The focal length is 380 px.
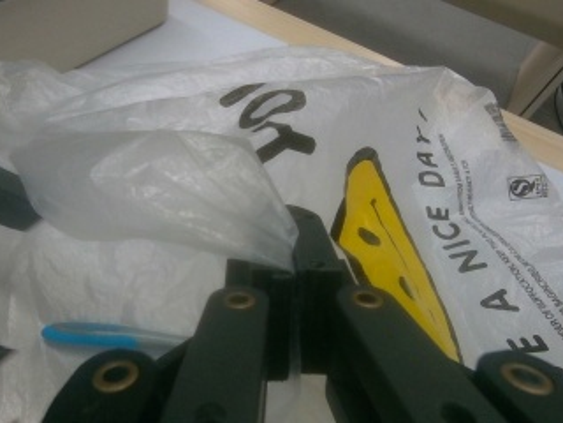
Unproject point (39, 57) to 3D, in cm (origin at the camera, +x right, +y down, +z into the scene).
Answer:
(-17.7, -11.3, 26.3)

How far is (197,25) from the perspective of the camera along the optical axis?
1.267 ft

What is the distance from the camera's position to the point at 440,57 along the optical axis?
1.854 metres

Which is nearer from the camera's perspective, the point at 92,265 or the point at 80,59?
the point at 92,265

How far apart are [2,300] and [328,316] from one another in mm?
198

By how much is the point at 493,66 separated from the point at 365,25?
63.6 centimetres

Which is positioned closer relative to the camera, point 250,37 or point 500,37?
point 250,37

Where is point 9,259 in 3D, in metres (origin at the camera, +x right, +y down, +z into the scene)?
(-0.157, 0.028, 0.206)

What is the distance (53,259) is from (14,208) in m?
0.103

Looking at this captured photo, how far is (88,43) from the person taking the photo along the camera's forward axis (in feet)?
0.964

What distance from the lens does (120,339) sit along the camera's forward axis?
0.625 ft

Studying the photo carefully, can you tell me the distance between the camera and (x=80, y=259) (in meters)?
0.207

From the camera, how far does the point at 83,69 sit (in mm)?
296

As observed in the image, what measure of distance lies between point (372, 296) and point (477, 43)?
232.5cm

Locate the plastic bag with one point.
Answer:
(166, 189)

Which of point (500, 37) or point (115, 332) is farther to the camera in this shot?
point (500, 37)

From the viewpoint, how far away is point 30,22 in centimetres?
23.9

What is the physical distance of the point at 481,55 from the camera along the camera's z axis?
194.4cm
